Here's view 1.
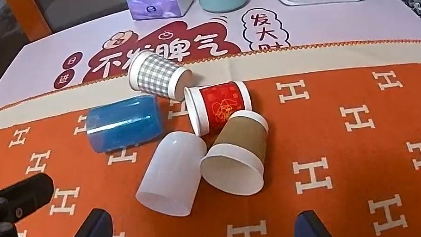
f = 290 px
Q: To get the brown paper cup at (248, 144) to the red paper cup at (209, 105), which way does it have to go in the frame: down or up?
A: up
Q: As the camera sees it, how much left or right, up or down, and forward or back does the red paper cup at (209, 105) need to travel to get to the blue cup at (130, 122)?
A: left by 11.0 centimeters, then down by 1.9 centimeters, then forward by 2.7 centimeters
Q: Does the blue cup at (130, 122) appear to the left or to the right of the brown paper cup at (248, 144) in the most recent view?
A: left
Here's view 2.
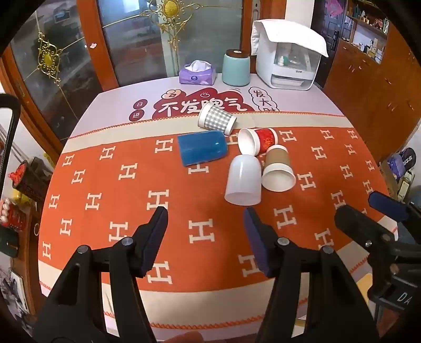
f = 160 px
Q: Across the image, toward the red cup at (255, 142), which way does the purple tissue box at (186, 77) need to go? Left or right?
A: right
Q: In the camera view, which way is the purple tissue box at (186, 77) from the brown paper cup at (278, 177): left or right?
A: left
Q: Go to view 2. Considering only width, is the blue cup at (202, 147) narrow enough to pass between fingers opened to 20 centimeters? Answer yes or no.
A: yes
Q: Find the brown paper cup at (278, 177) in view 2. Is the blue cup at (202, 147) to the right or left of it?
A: left
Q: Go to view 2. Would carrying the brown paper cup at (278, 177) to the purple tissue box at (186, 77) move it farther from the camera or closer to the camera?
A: farther
